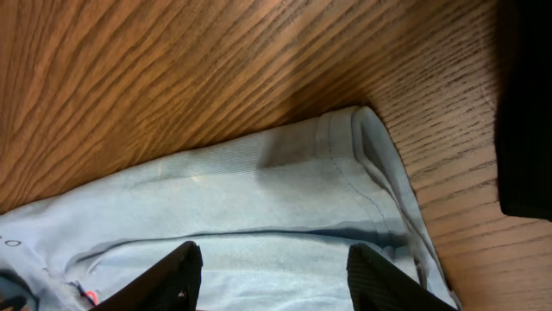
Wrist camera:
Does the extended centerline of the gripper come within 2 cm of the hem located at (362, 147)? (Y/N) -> N
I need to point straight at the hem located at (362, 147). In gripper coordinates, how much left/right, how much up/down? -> 3.9 cm right, then 2.2 cm up
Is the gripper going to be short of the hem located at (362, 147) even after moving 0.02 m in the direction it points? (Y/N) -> Y
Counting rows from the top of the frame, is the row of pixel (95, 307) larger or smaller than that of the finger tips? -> larger
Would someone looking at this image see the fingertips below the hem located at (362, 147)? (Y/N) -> Y
